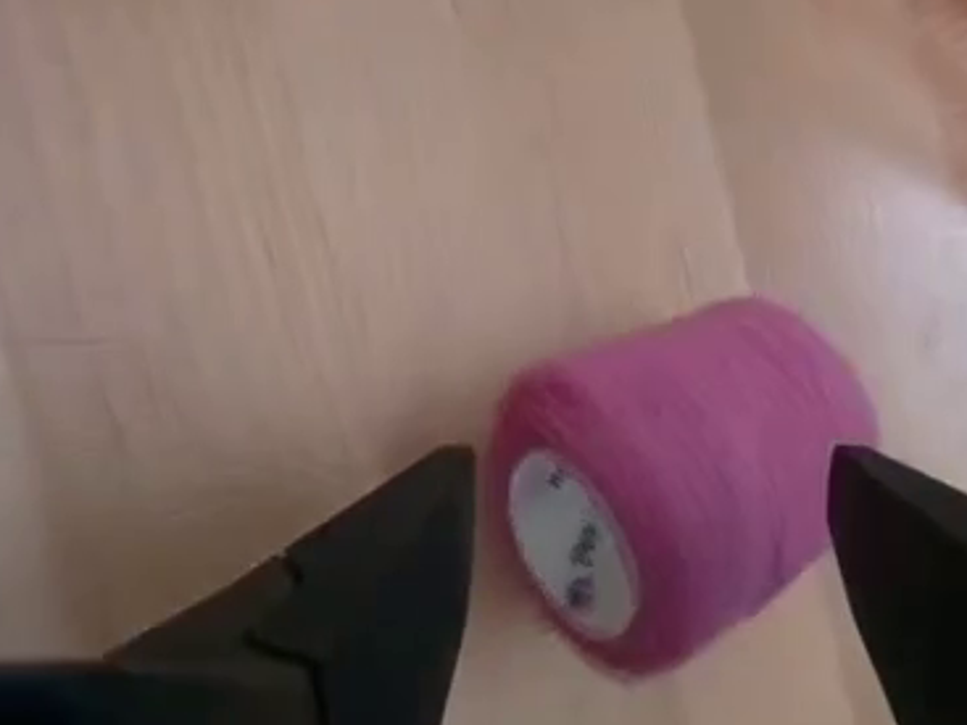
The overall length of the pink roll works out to 63 mm.
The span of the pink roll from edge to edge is 44 mm.
